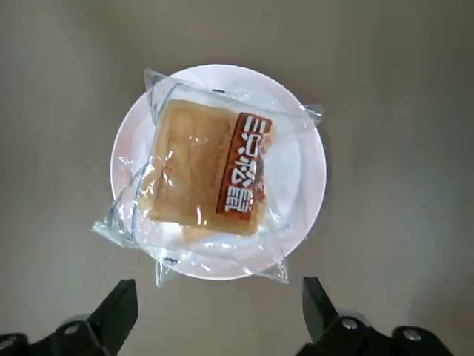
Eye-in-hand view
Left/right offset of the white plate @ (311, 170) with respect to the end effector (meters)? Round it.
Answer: right 0.07 m
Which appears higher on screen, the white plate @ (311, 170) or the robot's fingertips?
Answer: the white plate @ (311, 170)
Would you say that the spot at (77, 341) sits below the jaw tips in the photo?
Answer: yes
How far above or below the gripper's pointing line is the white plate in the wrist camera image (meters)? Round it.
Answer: up 0.05 m
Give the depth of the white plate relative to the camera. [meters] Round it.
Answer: approx. 0.25 m
